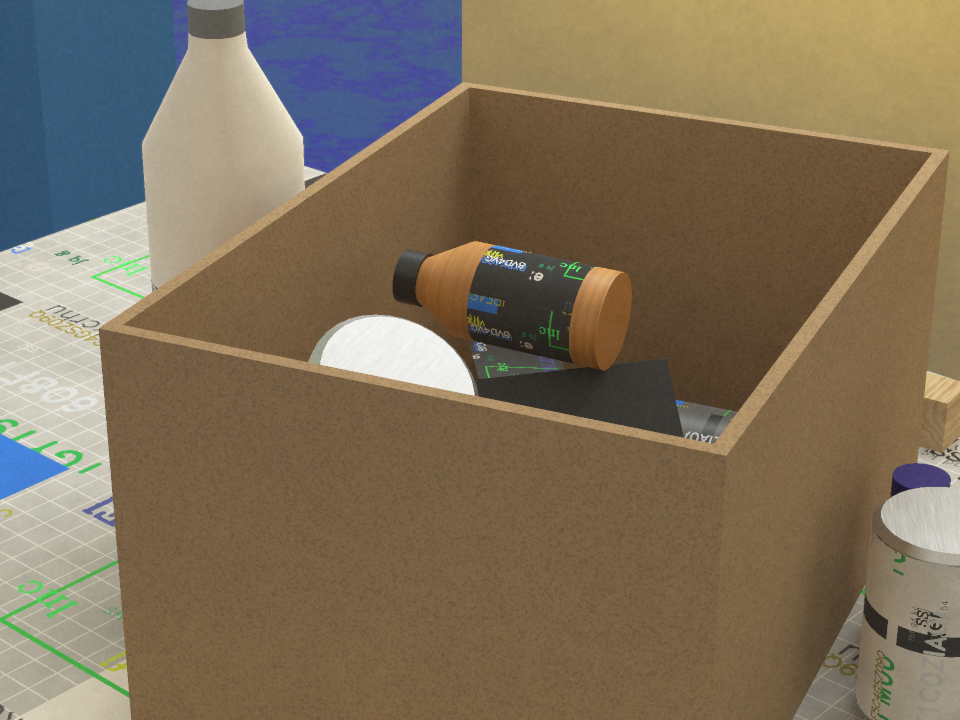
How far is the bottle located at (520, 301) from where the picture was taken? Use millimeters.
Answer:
Looking through the camera, the bottle located at (520, 301) is about 1101 millimetres away.
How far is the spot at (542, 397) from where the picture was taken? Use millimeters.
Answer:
Looking through the camera, the spot at (542, 397) is about 1111 millimetres away.
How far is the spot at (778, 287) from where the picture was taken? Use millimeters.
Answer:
Looking through the camera, the spot at (778, 287) is about 1246 millimetres away.
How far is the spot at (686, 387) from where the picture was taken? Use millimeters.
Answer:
Looking through the camera, the spot at (686, 387) is about 1299 millimetres away.
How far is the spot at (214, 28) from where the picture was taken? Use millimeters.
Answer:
Looking through the camera, the spot at (214, 28) is about 1108 millimetres away.
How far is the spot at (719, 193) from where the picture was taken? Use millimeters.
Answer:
Looking through the camera, the spot at (719, 193) is about 1238 millimetres away.
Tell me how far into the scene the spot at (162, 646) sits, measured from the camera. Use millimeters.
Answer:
The distance between the lens and the spot at (162, 646) is 1022 millimetres.
